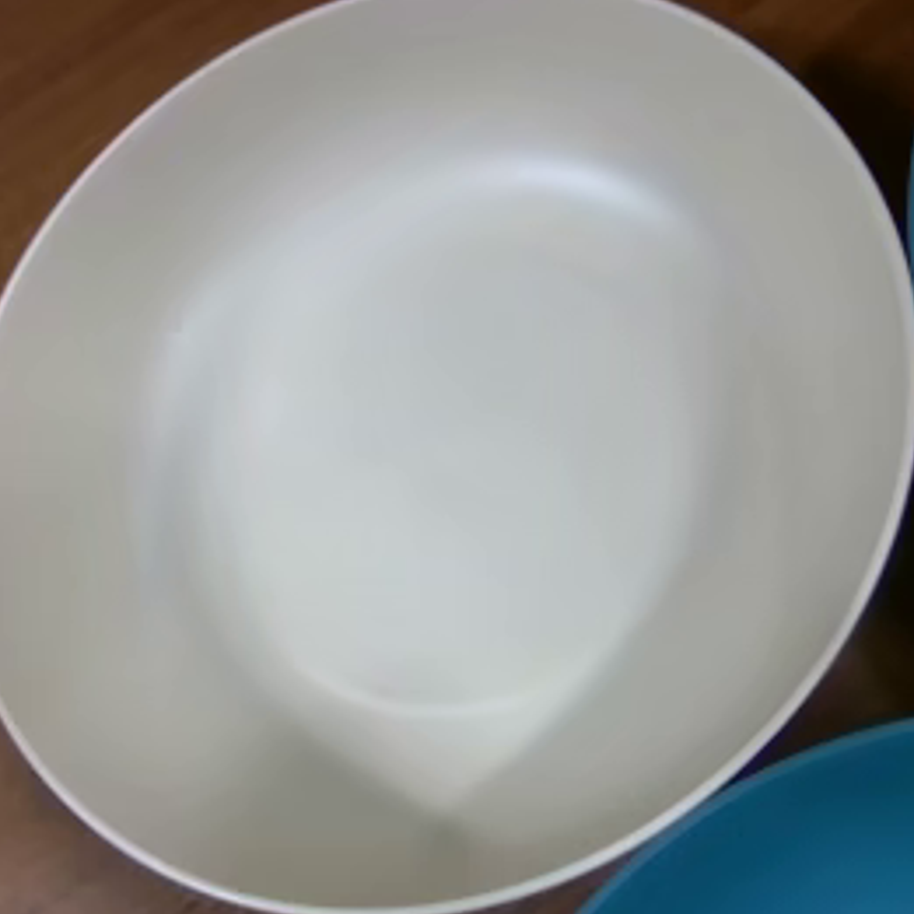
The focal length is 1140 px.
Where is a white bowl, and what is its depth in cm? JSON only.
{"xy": [442, 397], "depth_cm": 27.7}
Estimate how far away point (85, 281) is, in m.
0.27
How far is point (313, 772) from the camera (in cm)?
24.5
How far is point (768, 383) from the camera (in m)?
0.25
